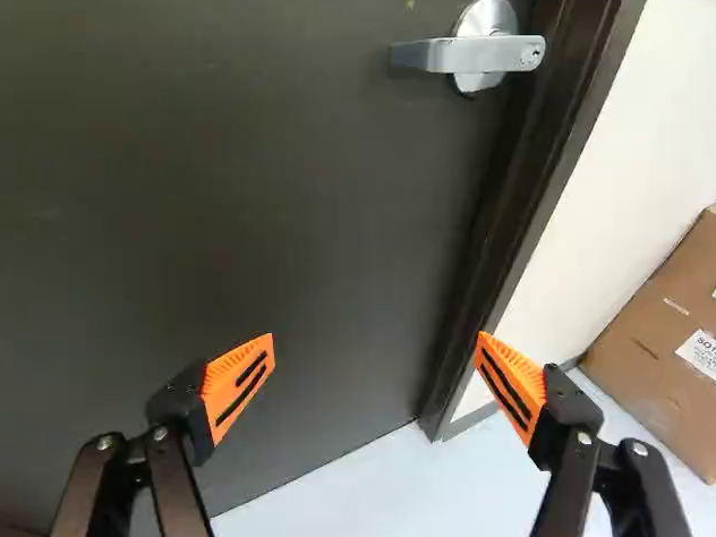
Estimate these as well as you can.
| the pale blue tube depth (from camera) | Pale blue tube not found. |
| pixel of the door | (221, 199) |
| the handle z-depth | 21.8 cm. |
